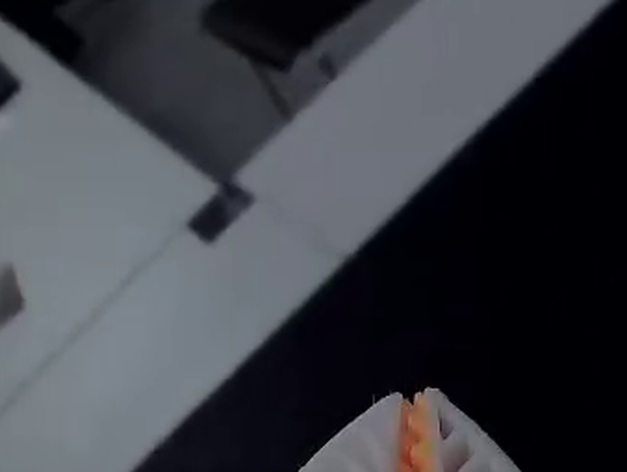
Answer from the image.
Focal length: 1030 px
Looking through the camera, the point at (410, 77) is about 70.7 cm away.
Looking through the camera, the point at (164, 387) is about 63.4 cm away.
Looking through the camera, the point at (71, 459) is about 64.2 cm away.
